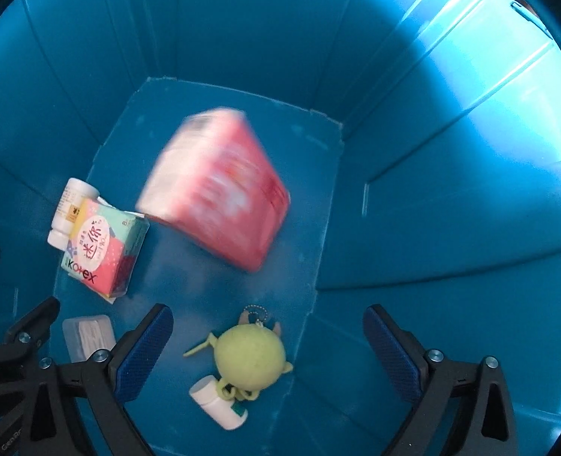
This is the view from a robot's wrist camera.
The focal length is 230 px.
1. What's the z-distance of the Kotex pad packet at (102, 248) from the camera in inches?
Looks like 6.3 inches.
2. Work out how far pixel (435, 145) is from the camera's viewpoint. Report lengths in inches.
It's roughly 4.9 inches from the lens.
3. Can you tell how far the green plush keychain at (248, 353) is from the camera in inches?
That's 6.4 inches.
4. Depth reading at the small white tube at (219, 402) in inches?
Close to 6.3 inches.
5. Quick one: pixel (162, 70) or the deep blue bin at (441, 169), which is farther out from the camera?
Pixel (162, 70) is the more distant one.
6. How much deeper does pixel (263, 80) sit in the image than pixel (386, 245) in inches?
Around 4.0 inches deeper.
7. What depth does the camera see pixel (287, 346) at in inches?
8.4 inches from the camera.
8. Is pixel (417, 142) more distant from the camera than 2.4 inches? Return a boolean.
True
